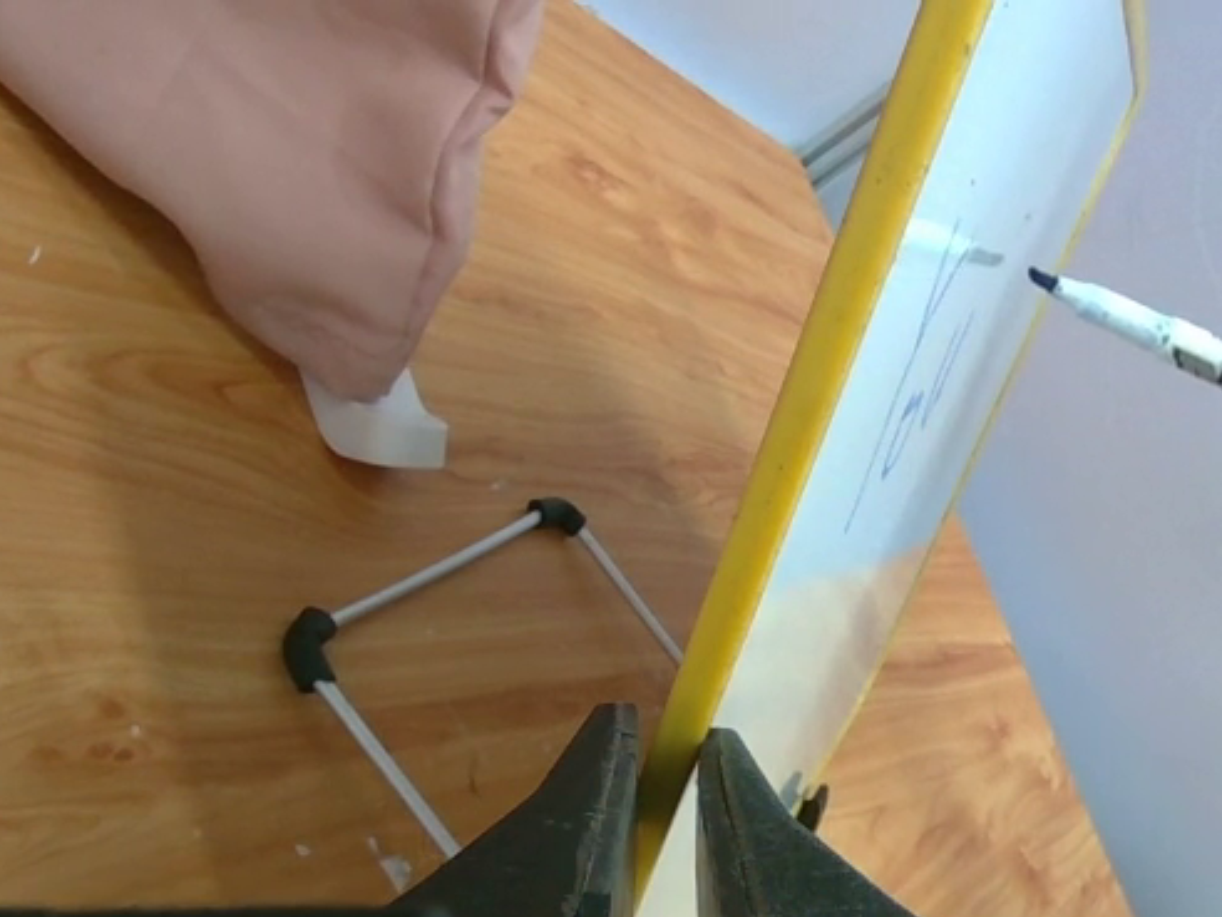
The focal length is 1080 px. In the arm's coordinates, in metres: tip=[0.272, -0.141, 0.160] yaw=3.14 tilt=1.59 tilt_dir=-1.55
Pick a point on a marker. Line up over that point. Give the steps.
Marker: at (1190, 346)
Going straight down, the gripper lands at: (667, 741)
Gap right in the image ≈ 0.093 m
Gap up in the image ≈ 0.124 m
Image right, in the arm's axes = (cos(yaw), sin(yaw)) = (cos(3.14), sin(3.14)) = (-1.000, 0.002)
Image up, in the arm's axes = (-sin(yaw), cos(yaw)) = (-0.002, -1.000)
Move = gap right × image right + gap up × image up = 0.093 × (-1.000, 0.002) + 0.124 × (-0.002, -1.000) = (-0.093, -0.124) m
Goal = tip + move = (0.272, -0.141) + (-0.093, -0.124) = (0.179, -0.265) m
Distance to move = √((-0.093)² + (-0.124)²) = 0.155 m
Lined up before the move (within 0.02 m)? 0.155 ≥ 0.02, so no
